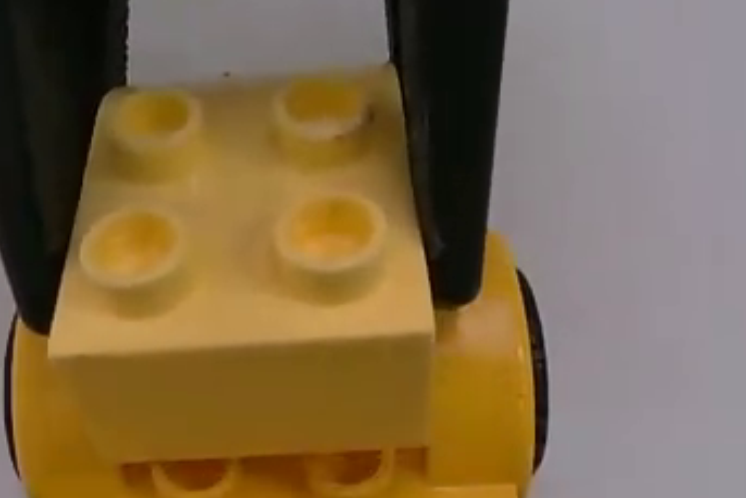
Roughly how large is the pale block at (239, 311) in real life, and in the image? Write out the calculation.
Actual size: about 3.9 cm
Edge pixels: (225, 84), (248, 455)
Size in pixels = sqrt((248 - 225)^2 + (455 - 84)^2) = 372 px
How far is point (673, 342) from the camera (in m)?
0.12
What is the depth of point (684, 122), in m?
0.15
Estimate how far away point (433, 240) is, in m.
0.08
